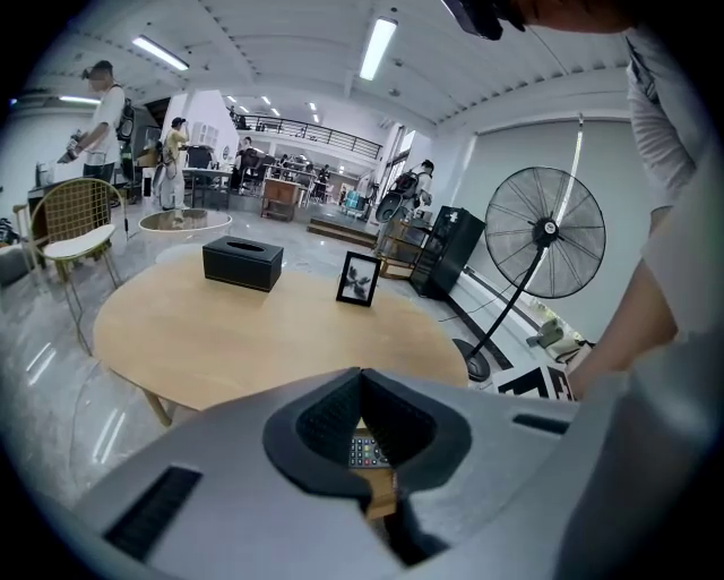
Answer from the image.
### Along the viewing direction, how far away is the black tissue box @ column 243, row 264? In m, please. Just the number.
0.40

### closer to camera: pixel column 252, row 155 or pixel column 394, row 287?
pixel column 394, row 287

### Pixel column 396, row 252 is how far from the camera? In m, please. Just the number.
2.37

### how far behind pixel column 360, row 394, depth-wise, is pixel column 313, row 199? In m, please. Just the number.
4.39

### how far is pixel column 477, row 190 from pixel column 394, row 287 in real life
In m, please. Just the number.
1.95

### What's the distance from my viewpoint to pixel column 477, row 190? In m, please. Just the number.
2.02

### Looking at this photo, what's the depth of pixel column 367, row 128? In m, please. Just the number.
3.88

